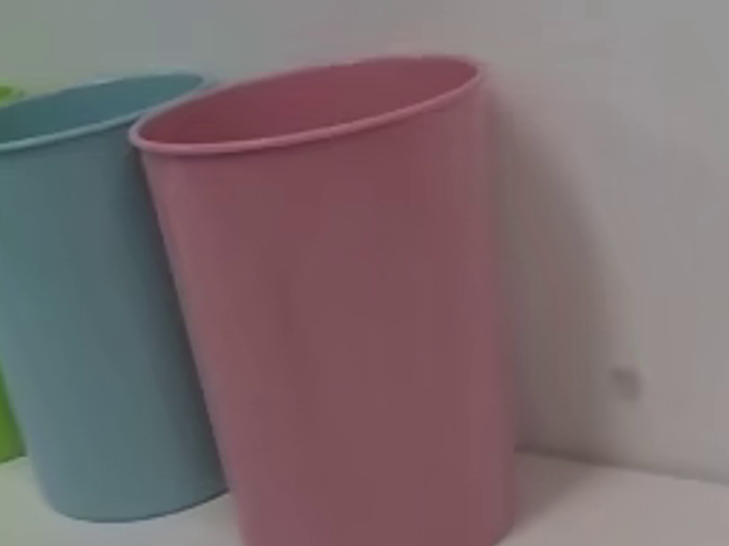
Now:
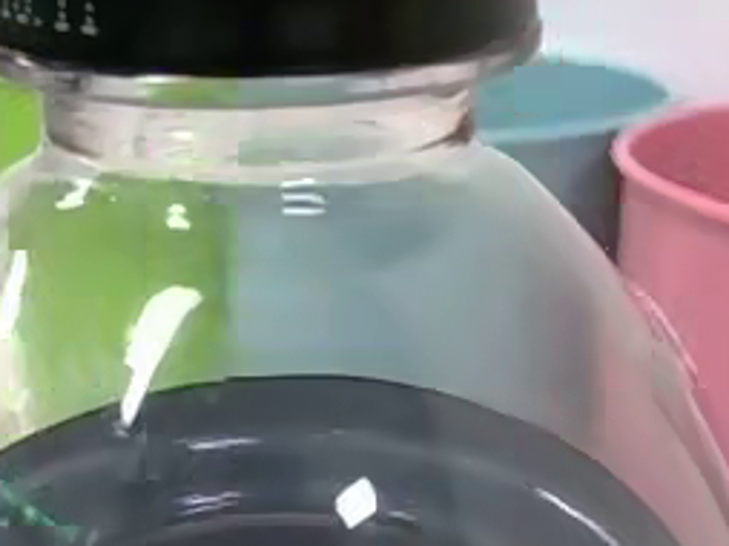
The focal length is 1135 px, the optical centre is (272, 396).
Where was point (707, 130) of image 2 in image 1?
[209, 104]
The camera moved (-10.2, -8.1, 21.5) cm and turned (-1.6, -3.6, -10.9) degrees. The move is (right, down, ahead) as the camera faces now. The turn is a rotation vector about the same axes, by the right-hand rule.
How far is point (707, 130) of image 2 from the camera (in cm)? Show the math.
Match in image 1: (209, 104)
Lens distortion: small
Corrected for the turn = (209, 104) rotated by (1.6, 3.6, 10.9) degrees = (340, 70)
Disparity in x = 340 - 707 = -367 px
Pixels from centre = 340 - 272 = 68 px
Depth = (focal length * move right - pixels from centre * move ahead) / disparity = (1135 * (-10.2) - 68 * 21.5) / (-367) = (-11577 - 1462) / (-367) = -13039 / (-367) = 35.5 cm
